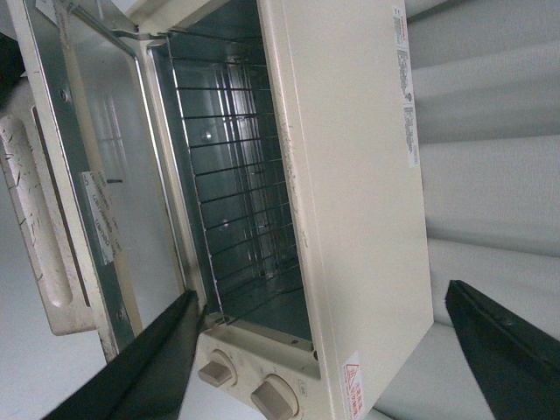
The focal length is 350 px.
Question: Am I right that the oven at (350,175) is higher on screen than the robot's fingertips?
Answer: Yes.

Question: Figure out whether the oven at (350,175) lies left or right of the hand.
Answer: The answer is right.

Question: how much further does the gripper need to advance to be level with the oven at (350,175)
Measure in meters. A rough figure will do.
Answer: 0.16 meters more.

